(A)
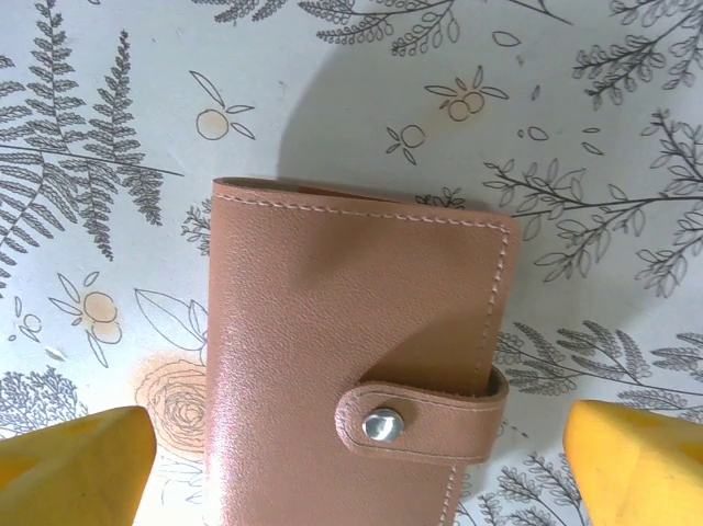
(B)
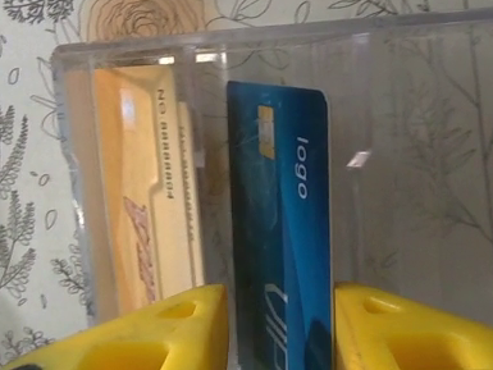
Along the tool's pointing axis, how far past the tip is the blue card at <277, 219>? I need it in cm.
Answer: 1.1 cm
